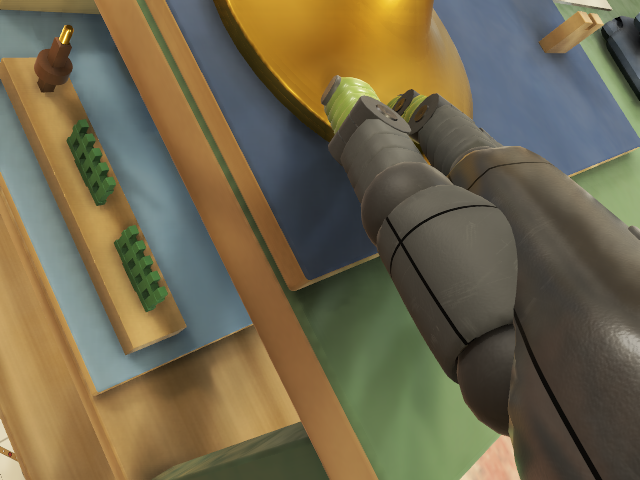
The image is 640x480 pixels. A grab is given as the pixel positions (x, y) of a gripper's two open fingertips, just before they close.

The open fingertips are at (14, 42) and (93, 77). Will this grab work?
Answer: Yes

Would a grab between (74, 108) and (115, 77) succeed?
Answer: No

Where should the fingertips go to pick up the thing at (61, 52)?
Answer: [[29, 48], [80, 71]]

